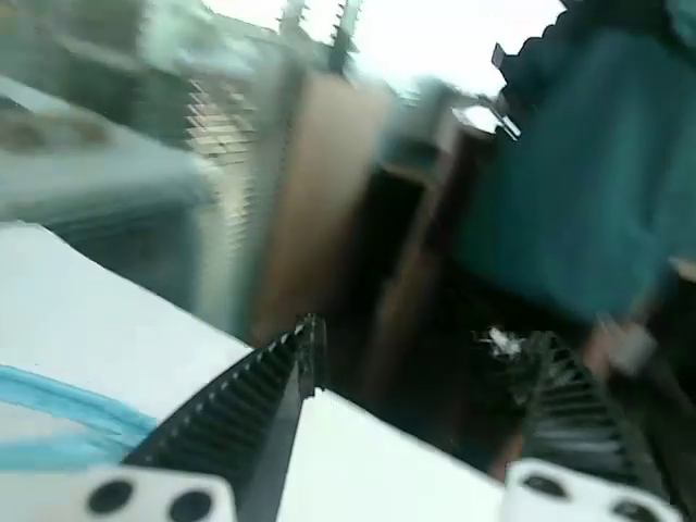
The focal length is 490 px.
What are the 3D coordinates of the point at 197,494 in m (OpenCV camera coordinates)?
(-0.023, 0.034, 0.071)

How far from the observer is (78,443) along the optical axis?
382 mm

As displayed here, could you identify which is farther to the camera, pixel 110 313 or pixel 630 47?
pixel 630 47

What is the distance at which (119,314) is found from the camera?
0.554 meters

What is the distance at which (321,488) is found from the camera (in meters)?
0.407

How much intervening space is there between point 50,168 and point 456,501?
0.731m

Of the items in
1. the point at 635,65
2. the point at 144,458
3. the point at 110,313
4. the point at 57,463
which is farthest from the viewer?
the point at 635,65

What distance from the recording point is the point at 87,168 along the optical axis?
800 mm

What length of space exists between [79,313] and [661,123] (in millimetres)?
855

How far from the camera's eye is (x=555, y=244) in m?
0.881

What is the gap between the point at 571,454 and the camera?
0.082 m

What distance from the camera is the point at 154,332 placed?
0.542m

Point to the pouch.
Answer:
(54, 418)

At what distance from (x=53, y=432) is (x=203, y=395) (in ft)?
1.227

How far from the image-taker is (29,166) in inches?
28.46

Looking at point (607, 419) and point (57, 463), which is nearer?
point (607, 419)

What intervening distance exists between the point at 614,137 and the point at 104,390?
792 mm

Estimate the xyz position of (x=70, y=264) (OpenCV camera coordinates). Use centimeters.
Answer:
(-36.6, 0.4, 62.6)
